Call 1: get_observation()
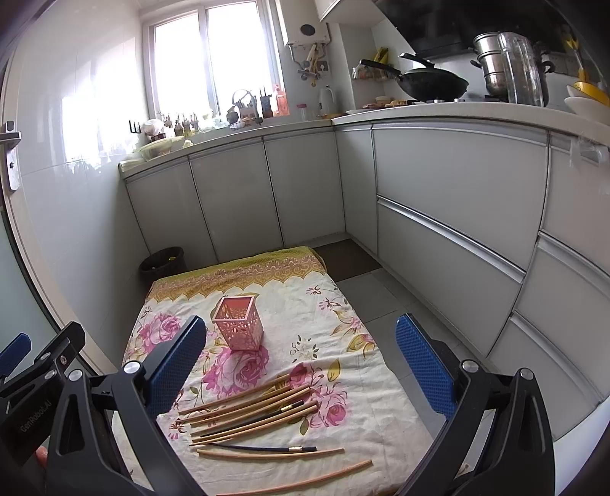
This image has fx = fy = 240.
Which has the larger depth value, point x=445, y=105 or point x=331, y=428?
Point x=445, y=105.
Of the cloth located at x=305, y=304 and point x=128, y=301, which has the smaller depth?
The cloth located at x=305, y=304.
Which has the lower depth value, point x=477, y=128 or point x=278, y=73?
Point x=477, y=128.
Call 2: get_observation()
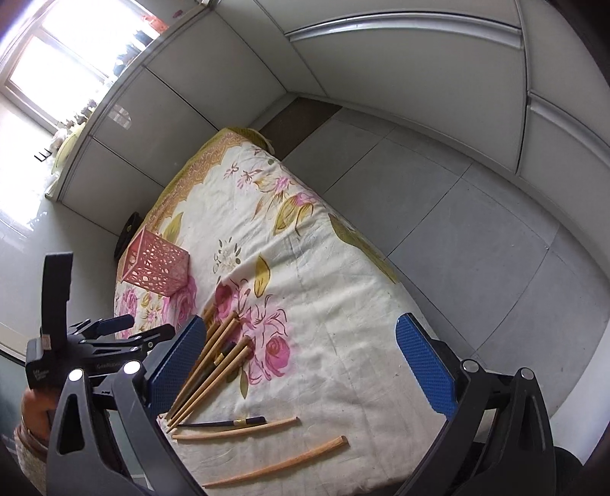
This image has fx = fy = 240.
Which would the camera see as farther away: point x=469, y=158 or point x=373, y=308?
Point x=469, y=158.
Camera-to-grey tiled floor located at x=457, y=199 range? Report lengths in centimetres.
47.4 centimetres.
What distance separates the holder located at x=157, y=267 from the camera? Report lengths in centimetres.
31.8 centimetres.
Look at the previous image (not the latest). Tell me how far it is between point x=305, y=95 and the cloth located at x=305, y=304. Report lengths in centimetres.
163.5 centimetres.
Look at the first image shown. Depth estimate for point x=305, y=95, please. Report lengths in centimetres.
152.4 centimetres.
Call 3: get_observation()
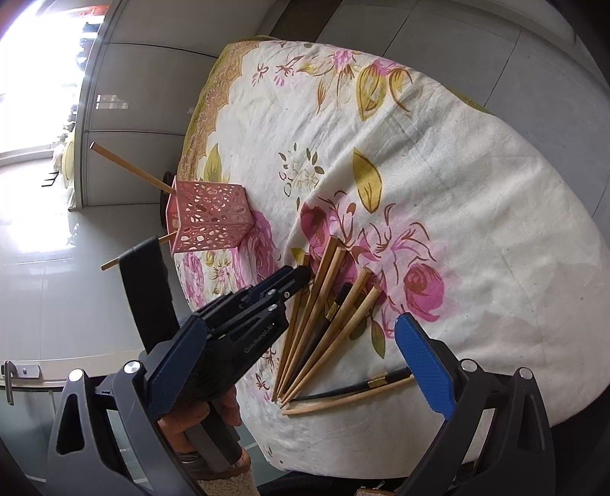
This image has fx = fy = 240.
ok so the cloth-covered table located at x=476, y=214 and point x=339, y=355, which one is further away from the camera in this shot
Point x=339, y=355.
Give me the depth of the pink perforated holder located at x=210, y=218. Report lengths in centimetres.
26.4 centimetres.
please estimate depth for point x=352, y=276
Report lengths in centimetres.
19.3 centimetres.
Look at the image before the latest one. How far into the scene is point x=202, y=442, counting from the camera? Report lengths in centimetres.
21.3 centimetres.
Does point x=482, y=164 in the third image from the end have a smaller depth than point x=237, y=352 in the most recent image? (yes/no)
No.
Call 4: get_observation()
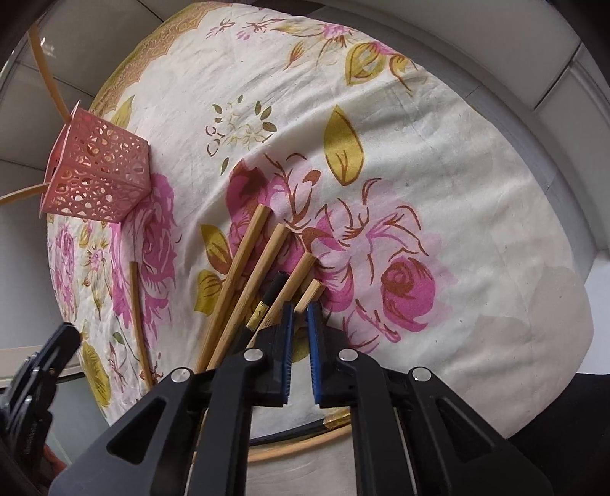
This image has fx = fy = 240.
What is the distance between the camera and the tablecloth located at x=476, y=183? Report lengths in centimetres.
10.4 centimetres.
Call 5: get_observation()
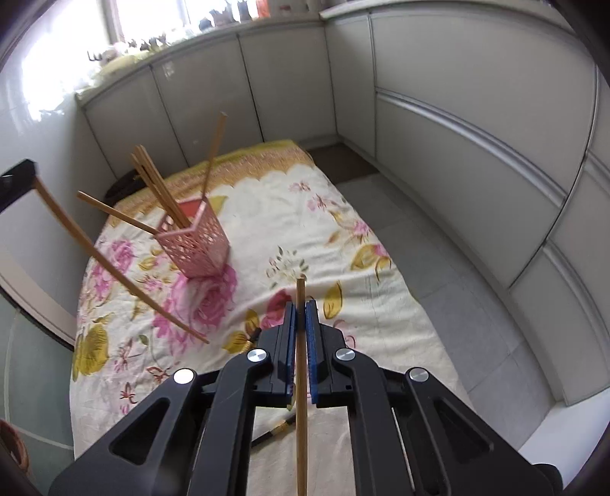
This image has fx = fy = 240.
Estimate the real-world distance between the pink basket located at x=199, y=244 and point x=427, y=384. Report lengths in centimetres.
29.7 centimetres.
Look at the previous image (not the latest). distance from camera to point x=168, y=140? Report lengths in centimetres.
18.4 centimetres.
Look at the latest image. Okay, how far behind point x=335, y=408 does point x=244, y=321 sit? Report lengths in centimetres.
8.6 centimetres.
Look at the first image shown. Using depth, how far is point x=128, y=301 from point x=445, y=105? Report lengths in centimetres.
137.5 centimetres.
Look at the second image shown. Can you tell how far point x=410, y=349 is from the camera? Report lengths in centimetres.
9.4 centimetres.
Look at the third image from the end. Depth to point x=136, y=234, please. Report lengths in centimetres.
89.9 centimetres.
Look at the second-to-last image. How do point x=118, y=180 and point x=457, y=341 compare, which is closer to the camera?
Point x=457, y=341.
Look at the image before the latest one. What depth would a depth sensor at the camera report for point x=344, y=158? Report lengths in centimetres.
13.0 centimetres.
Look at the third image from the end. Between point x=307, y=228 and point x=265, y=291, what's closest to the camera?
Point x=265, y=291.
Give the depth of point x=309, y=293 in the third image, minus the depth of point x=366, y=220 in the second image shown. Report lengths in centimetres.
-36.8 centimetres.
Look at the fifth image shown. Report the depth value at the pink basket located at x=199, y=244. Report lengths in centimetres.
29.2 centimetres.
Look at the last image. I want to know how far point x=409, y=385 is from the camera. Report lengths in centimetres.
6.1 centimetres.
